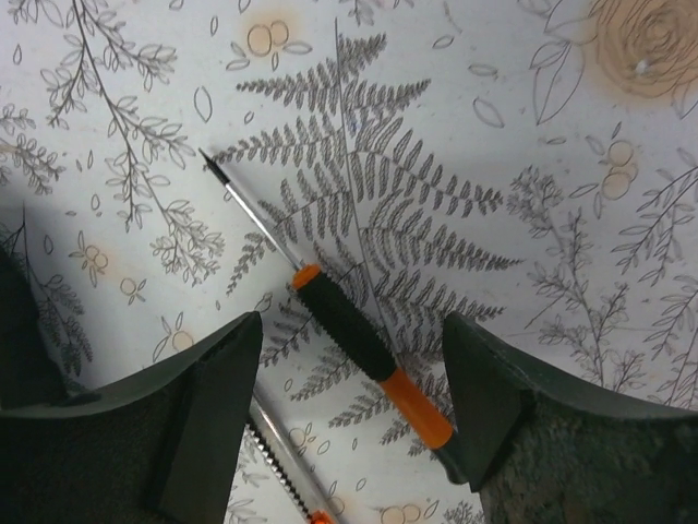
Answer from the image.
Query: Is the serrated blade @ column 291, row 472 to the right or left of the gripper in the image?
Result: Left.
Query: From the serrated blade @ column 291, row 472 to the thin screwdriver @ column 323, row 297: what is the 3D move in camera-relative left/right, up/down and forward/back?
Result: 0.6 in to the right, 2.8 in up, 1.0 in back.
